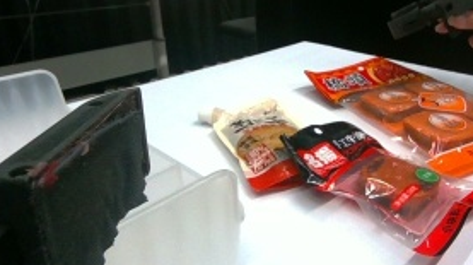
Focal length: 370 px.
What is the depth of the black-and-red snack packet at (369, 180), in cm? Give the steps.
Physical size ≈ 14.7 cm
Edge pixels: (284, 141), (462, 224)
Size in pixels = √((462 − 284)² + (224 − 141)²) = 196 px
Distance from the camera = focal length × physical size ÷ size in pixels = 370 × 14.7 ÷ 196 = 27.8 cm
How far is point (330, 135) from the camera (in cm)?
34.3
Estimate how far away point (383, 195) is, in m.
0.264
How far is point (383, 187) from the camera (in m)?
0.269
